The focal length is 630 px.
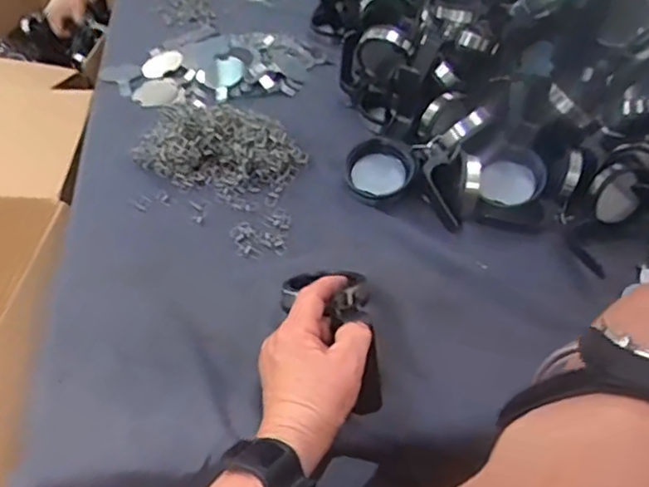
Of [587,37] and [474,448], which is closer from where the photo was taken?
[474,448]

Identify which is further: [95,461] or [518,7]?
[518,7]

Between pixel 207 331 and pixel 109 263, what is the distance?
11.3 cm

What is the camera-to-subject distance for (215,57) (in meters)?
0.820

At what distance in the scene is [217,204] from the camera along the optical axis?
2.043 feet

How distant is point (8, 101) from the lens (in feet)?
3.196

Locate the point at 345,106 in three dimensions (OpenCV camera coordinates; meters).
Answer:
(0.026, -0.167, 0.771)

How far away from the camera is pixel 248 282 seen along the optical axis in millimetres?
549

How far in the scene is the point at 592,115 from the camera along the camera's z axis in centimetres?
65.1

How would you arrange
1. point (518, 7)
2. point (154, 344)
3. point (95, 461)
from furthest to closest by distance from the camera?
point (518, 7) > point (154, 344) > point (95, 461)

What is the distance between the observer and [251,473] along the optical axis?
0.345 meters

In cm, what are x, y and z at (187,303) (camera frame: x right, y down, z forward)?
(-11.3, 5.0, 52.0)

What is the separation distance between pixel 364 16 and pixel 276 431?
606 mm

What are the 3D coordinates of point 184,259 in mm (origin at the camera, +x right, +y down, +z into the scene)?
(-125, 14, 562)

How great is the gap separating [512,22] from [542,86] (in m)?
0.120

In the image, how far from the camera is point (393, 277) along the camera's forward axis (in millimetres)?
548

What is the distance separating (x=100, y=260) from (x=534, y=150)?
431mm

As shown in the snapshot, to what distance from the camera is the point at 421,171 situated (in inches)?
24.61

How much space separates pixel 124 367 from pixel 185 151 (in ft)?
0.796

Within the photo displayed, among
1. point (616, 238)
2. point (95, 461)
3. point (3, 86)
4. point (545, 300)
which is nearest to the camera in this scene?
point (95, 461)

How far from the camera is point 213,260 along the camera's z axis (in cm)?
57.2

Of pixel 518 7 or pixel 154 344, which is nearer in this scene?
pixel 154 344

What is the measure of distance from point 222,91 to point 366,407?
18.33 inches
